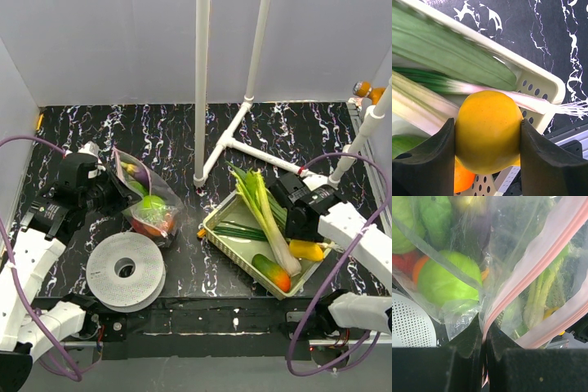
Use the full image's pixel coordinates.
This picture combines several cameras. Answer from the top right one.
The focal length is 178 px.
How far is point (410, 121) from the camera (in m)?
0.16
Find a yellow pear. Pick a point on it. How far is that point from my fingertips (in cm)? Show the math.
Where the fingertips would meet: pixel (490, 122), depth ≈ 14.9 cm
Yellow pear: pixel (488, 131), depth ≈ 11.8 cm
Ahead = object depth − fingertip depth = 11.8 − 14.9 = -3.1 cm
Right of the fingertips ≈ -0.1 cm
Down from the fingertips ≈ 0.2 cm
Distance = √(ahead² + right² + down²) = √((-3.1)² + (-0.1)² + 0.2²) = 3.1 cm
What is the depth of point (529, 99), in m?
0.17
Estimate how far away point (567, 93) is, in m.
0.28
